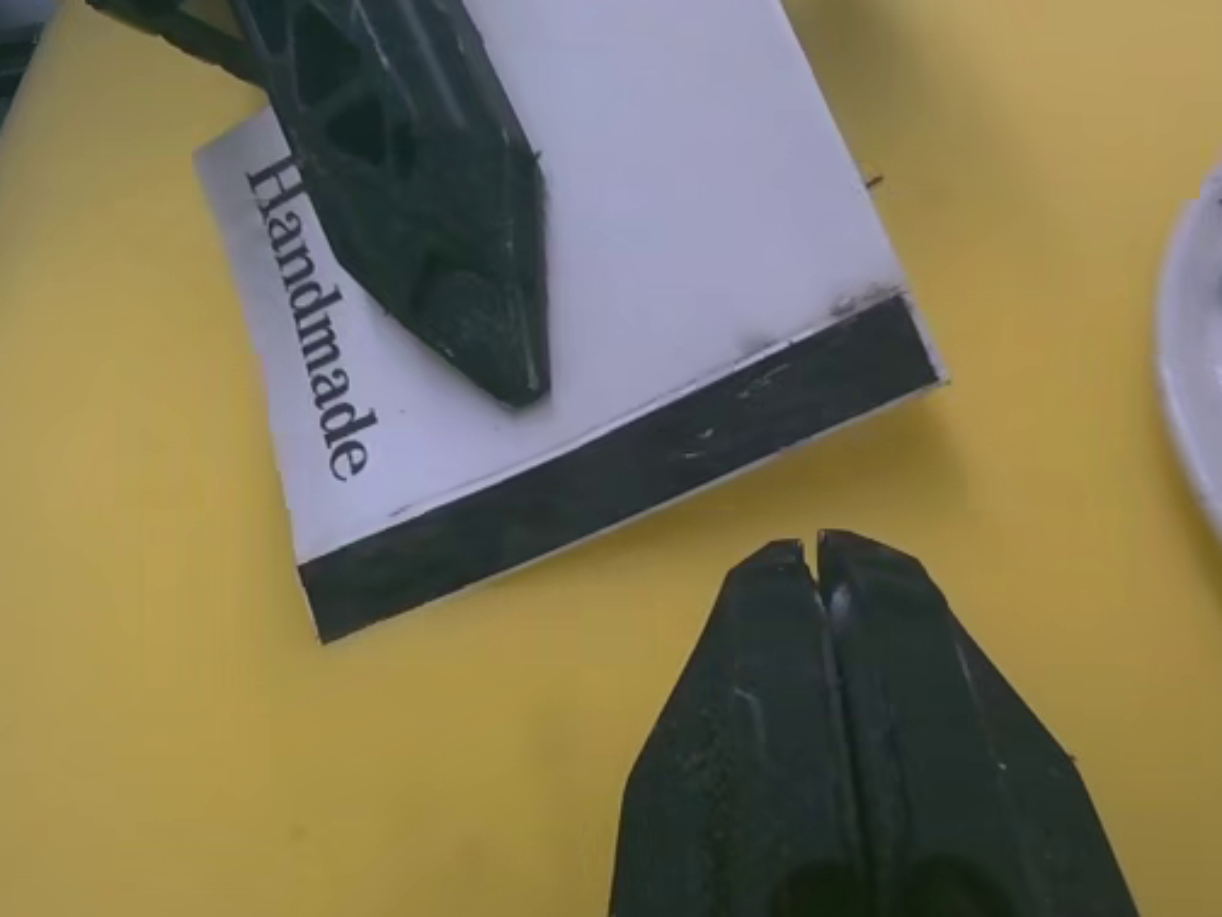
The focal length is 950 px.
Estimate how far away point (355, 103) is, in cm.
11.2
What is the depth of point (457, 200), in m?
0.111
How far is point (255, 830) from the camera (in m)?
0.105
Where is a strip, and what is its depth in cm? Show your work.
Position in the image: (626, 471)
Endpoints: (312, 601), (920, 333)
Size in pixels = √((920 − 312)² + (601 − 333)²) = 664 px
Actual size ≈ 8.2 cm
Distance = focal length × actual size ÷ size in pixels = 950 × 8.2 ÷ 664 = 11.7 cm
